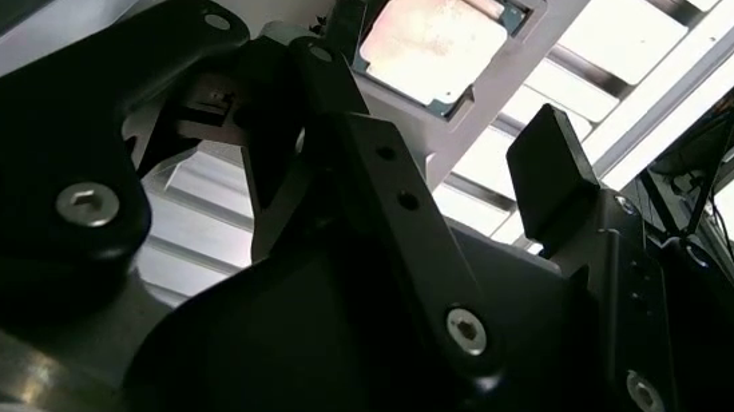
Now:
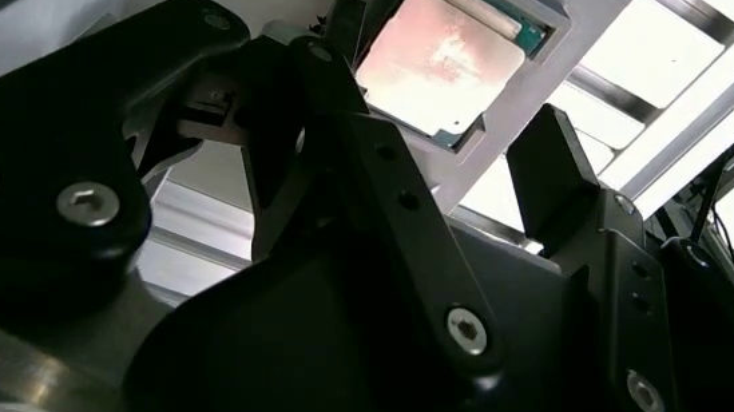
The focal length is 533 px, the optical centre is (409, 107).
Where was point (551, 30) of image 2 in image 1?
[530, 11]
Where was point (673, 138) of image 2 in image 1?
[644, 112]
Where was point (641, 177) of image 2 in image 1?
[617, 147]
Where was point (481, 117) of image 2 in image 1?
[470, 88]
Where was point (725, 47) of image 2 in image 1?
[688, 29]
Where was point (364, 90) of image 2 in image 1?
[367, 63]
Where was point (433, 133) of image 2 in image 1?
[428, 102]
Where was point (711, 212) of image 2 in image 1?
[710, 203]
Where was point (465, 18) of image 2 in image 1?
[455, 0]
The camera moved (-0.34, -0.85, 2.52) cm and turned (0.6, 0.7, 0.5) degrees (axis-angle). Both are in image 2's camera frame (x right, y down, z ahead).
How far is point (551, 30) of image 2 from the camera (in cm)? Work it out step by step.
In image 1: (530, 11)
Lens distortion: small
With the camera's turn undone = (530, 11) rotated by (-0.6, -0.7, -0.5) degrees = (522, 16)
Disparity in x = 522 - 551 = -29 px
Pixels from centre = 522 - 409 = 113 px
Depth = (focal length × move right - pixels from centre × move ahead) / disparity = (533 × (-0.34) - 113 × 2.52) / (-29) = (-181.22 - 284.76) / (-29) = -465.98 / (-29) = 16.1 cm
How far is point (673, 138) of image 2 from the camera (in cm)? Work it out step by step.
In image 1: (644, 112)
Lens distortion: small
With the camera's turn undone = (644, 112) rotated by (-0.6, -0.7, -0.5) degrees = (636, 116)
Disparity in x = 636 - 673 = -37 px
Pixels from centre = 636 - 409 = 227 px
Depth = (focal length × move right - pixels from centre × move ahead) / disparity = (533 × (-0.34) - 227 × 2.52) / (-37) = (-181.22 - 572.04) / (-37) = -753.26 / (-37) = 20.4 cm
